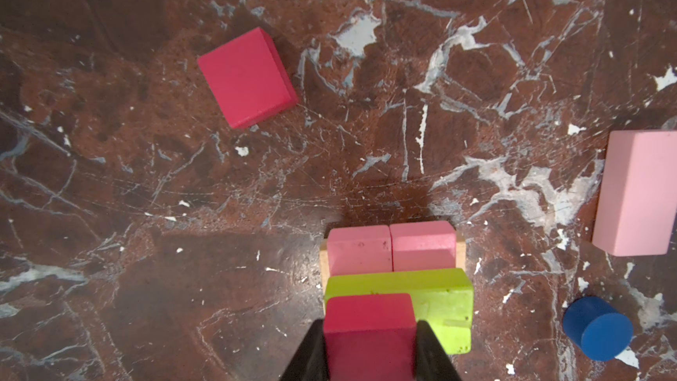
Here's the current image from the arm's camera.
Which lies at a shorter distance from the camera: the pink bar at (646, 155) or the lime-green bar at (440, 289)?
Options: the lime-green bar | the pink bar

the lime-green bar

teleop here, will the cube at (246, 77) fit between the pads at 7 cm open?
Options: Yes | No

Yes

